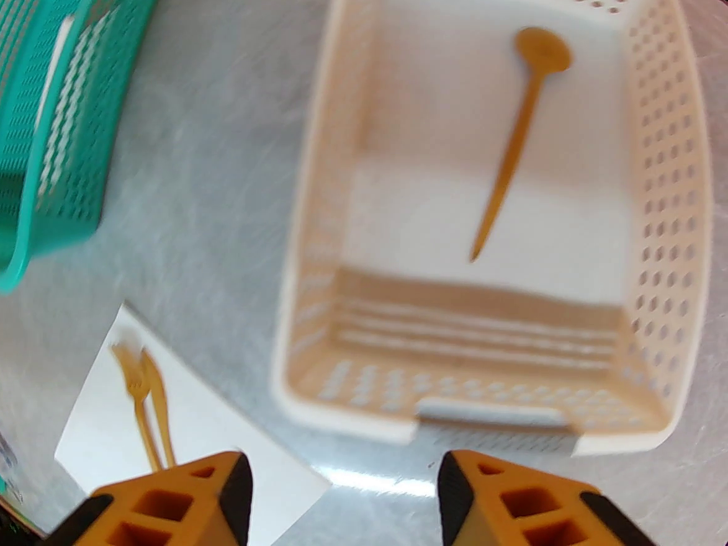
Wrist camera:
**To lose sight of the spoon near [522, 121] as quickly as possible by panning, which way should the camera go, left or right?**
left

**If the camera rolled a half turn around its lens axis, which side of the image would the spoon near [522, 121] be on, left or right?**
left

